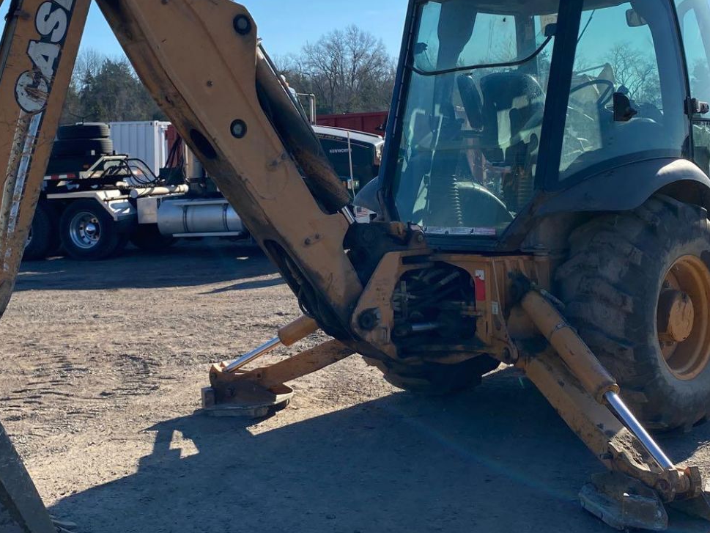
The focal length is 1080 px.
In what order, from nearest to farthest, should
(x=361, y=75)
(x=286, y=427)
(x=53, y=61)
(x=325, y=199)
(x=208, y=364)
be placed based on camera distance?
(x=53, y=61)
(x=325, y=199)
(x=286, y=427)
(x=208, y=364)
(x=361, y=75)

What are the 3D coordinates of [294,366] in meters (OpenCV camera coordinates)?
(-0.37, 0.61, 6.70)

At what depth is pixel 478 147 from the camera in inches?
235

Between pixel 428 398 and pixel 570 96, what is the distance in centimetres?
228

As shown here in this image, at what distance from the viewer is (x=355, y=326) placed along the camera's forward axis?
212 inches

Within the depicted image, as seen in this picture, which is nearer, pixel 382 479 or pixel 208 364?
pixel 382 479

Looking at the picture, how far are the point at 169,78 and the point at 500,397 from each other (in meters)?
3.37

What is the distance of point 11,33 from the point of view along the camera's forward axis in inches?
168

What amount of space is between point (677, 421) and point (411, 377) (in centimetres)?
164

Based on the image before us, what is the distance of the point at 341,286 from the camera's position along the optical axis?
5350mm

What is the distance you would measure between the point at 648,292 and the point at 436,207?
1.27m

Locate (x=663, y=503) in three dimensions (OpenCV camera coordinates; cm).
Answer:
(132, 101, 481)

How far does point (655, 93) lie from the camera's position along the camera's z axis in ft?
20.1

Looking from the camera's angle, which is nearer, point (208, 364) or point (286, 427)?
point (286, 427)

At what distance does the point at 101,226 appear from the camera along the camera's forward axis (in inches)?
629

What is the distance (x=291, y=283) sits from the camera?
5497mm

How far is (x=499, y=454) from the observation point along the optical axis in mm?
5891

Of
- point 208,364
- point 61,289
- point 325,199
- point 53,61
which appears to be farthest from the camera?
point 61,289

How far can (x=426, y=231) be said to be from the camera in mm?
6032

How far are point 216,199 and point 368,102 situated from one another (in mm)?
42160

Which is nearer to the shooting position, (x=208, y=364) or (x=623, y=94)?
(x=623, y=94)

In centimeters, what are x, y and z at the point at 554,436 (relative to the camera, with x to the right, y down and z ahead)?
(111, 94, 617)

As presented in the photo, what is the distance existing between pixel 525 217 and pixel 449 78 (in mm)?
1074
